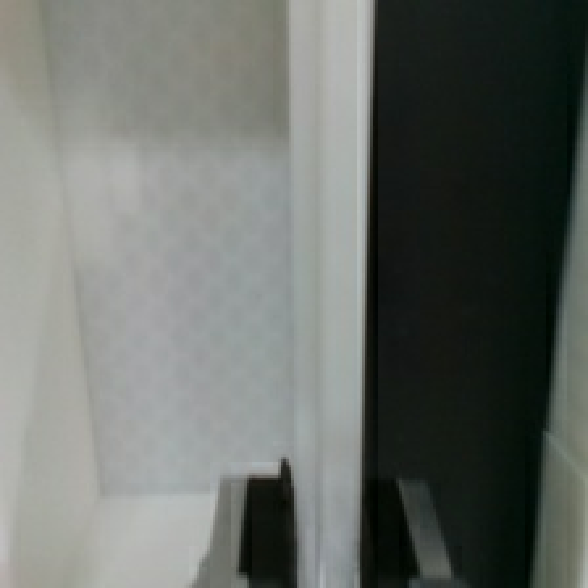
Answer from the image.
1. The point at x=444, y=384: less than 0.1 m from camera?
No
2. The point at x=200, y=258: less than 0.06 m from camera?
No
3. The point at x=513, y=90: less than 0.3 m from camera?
Yes
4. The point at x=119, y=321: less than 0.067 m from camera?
No
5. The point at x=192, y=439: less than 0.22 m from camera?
Yes
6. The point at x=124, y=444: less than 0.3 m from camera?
Yes
